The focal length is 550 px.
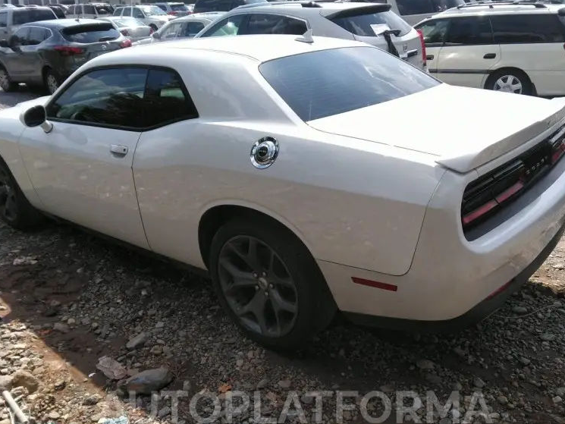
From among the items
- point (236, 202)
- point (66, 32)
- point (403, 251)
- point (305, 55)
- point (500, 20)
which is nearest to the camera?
point (403, 251)

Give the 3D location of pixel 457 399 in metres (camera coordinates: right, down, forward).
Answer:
(0.87, 0.93, 2.69)

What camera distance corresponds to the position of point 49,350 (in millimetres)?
3329

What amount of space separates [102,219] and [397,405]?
233cm

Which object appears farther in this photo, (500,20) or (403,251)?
(500,20)

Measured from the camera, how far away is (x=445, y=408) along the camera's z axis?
2.65 meters

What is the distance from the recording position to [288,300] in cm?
290

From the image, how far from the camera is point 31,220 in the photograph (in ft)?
15.8

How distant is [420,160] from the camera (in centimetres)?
229

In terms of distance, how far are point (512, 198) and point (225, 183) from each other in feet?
4.66

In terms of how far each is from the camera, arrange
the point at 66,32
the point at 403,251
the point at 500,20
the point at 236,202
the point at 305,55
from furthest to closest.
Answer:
the point at 66,32 > the point at 500,20 > the point at 305,55 > the point at 236,202 > the point at 403,251

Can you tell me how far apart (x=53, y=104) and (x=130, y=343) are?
2.01 metres

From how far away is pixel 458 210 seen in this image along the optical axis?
2200mm

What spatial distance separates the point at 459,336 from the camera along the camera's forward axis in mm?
3138

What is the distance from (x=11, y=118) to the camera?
460 centimetres

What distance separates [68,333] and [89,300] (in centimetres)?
37

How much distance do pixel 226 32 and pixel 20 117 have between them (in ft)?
16.0

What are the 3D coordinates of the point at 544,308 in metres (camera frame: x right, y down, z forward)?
(1.60, 0.59, 3.32)

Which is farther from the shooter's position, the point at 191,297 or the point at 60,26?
the point at 60,26

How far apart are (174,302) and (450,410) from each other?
1927mm

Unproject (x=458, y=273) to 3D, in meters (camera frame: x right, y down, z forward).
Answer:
(0.73, 0.26, 2.27)

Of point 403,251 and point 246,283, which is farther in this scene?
point 246,283

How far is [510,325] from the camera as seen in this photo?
126 inches
